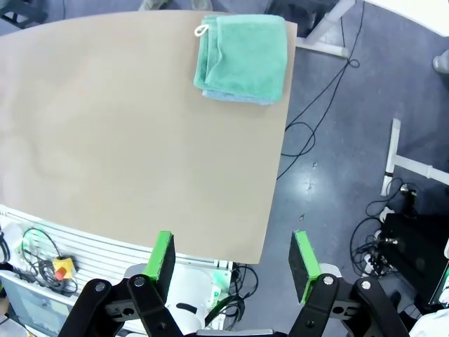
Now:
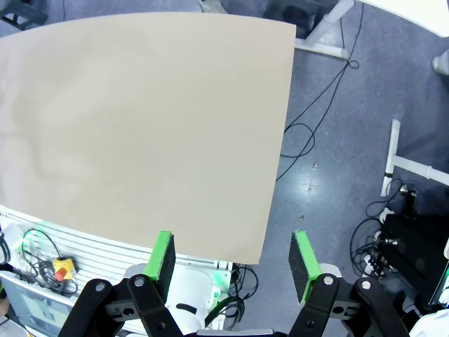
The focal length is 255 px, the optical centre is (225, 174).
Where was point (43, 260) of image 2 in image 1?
[42, 260]
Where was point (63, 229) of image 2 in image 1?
[63, 229]
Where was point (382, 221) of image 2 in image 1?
[382, 220]
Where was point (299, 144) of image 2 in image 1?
[300, 143]
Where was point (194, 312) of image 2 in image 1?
[194, 312]
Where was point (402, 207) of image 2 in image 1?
[402, 206]
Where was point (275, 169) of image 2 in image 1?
[276, 168]
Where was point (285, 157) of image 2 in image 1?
[286, 156]
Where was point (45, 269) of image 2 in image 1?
[45, 269]
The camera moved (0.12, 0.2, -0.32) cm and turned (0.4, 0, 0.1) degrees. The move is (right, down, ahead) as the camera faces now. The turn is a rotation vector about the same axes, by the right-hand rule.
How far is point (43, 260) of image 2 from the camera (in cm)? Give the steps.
Same point in image 1: (42, 260)
Lens distortion: too large to triangulate
Depth by eye ≈ 82.9 cm
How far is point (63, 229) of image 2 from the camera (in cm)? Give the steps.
Same point in image 1: (63, 229)
Lens distortion: too large to triangulate
Depth by eye ≈ 81.0 cm
